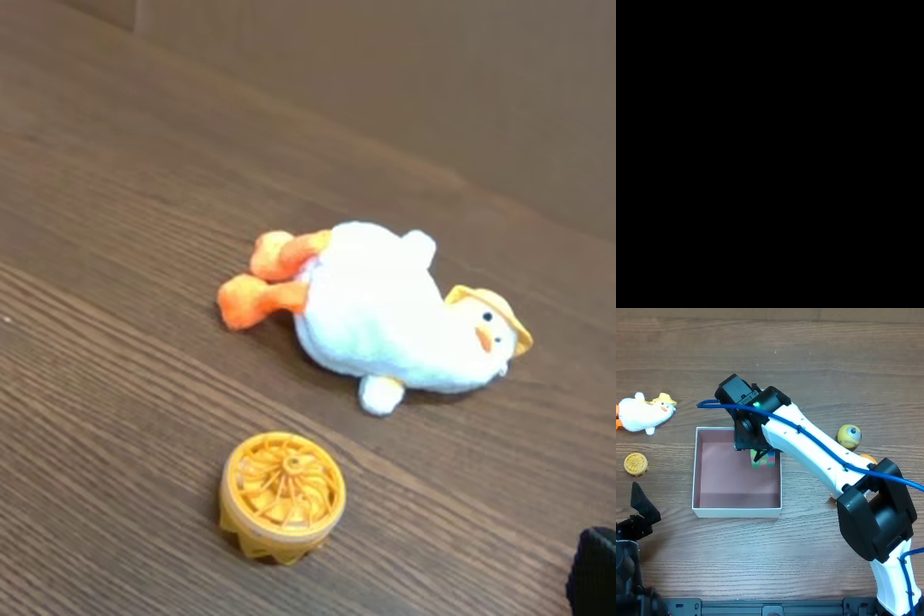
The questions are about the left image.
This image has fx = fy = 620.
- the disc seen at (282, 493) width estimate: 5.1 centimetres
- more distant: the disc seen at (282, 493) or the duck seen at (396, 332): The duck
